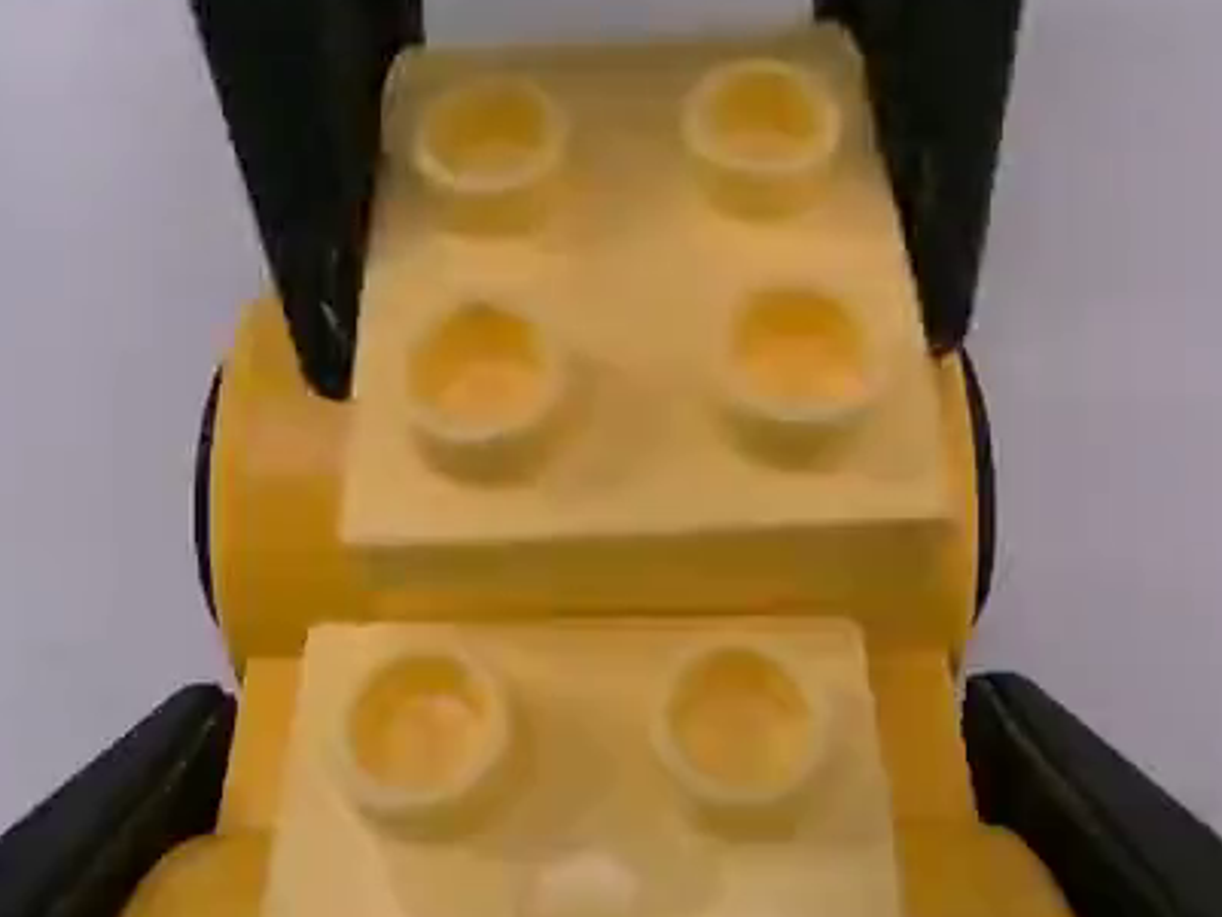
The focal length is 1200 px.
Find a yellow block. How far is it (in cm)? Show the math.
Position in the image: (617, 824)
Opposite edges: (281, 824), (888, 824)
Size in pixels = 888 - 281 = 607 px
Physical size ≈ 3.0 cm
Distance = focal length × physical size / size in pixels = 1200 × 3.0 / 607 = 5.9 cm
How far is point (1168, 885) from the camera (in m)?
0.06
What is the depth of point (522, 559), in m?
0.06
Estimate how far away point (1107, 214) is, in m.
0.13
